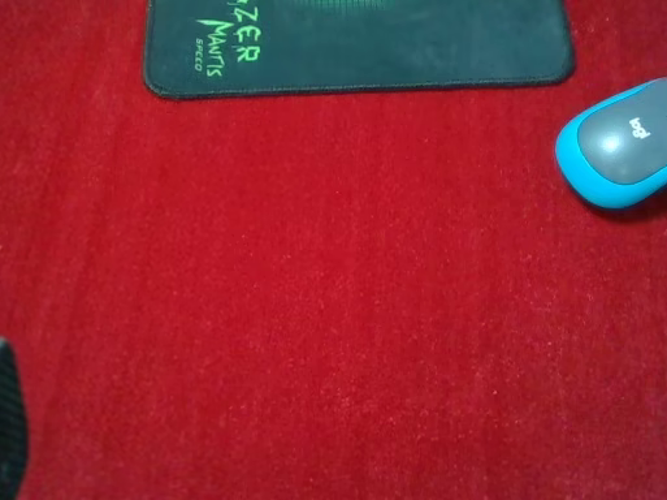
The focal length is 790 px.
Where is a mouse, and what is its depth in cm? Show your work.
Pixel: (657, 134)
Endpoints: (625, 91), (661, 187)
Apparent size = √((661 - 625)² + (187 - 91)²) = 103 px
Actual size ≈ 5.4 cm
Distance = focal length · actual size / apparent size = 790 · 5.4 / 103 = 41.4 cm
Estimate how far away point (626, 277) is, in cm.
39.7
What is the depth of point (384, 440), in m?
0.36
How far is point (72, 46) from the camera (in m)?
0.46
